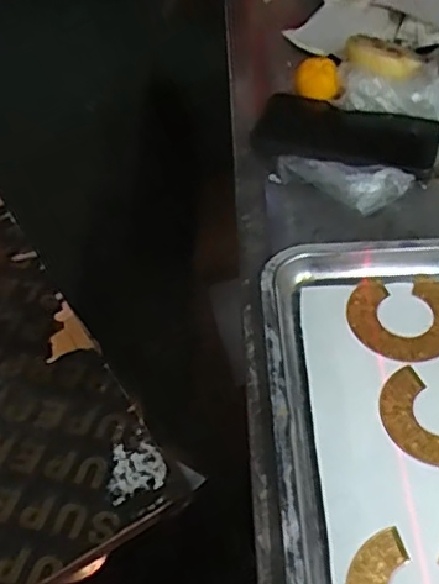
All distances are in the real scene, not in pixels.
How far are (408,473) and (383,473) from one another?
0.052 feet

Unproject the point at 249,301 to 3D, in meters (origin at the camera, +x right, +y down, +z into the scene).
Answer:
(0.023, 0.009, 0.517)

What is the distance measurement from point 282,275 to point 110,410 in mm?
231

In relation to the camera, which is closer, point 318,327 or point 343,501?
point 343,501

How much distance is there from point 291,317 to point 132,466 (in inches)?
8.18

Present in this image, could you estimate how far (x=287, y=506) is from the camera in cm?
37.8

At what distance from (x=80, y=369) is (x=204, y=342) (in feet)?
2.660

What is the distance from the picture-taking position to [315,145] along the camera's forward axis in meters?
0.665

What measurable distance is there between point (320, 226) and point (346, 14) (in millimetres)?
356

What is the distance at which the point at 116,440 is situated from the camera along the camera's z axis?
62.1 cm

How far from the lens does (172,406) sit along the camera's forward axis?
153.7cm

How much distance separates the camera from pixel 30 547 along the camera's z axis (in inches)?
22.08

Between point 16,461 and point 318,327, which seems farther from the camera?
point 16,461

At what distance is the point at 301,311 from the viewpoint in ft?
1.651

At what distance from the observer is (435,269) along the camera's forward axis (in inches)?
20.45

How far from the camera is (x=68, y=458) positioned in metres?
0.610

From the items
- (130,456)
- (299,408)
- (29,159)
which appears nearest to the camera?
(299,408)

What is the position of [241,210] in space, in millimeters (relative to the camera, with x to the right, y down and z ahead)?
(20, -65, 587)

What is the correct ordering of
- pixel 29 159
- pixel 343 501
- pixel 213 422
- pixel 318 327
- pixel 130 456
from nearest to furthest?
pixel 343 501
pixel 318 327
pixel 130 456
pixel 29 159
pixel 213 422

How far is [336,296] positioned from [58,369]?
0.313 meters

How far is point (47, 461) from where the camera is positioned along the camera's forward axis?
24.20 inches

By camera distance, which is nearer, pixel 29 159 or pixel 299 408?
pixel 299 408

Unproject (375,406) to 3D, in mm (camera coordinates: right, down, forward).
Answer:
(102, 75, 441)
